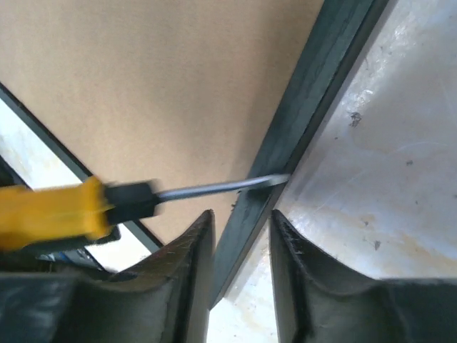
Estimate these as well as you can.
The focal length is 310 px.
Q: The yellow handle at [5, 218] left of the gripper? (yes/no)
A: Yes
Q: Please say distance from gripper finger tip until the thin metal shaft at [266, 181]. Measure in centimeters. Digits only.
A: 2.4
